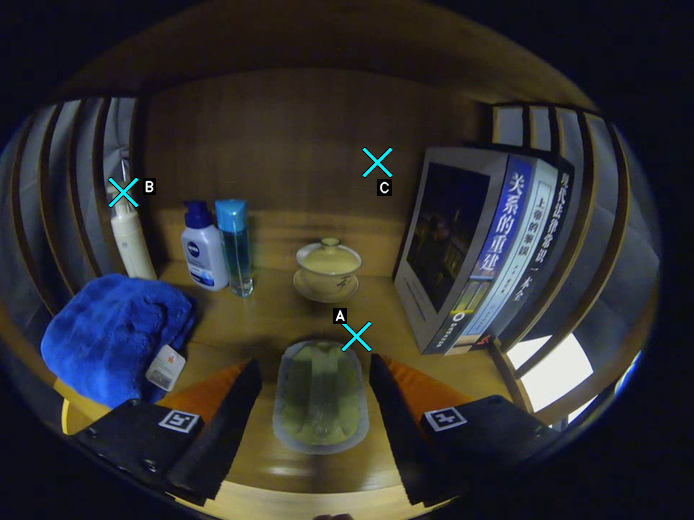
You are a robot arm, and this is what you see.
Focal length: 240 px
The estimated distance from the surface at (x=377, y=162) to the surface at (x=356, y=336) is 0.260 m.
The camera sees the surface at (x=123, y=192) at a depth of 0.198 m.
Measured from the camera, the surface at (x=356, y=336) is 0.267 m away.
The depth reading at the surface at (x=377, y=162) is 0.299 m.
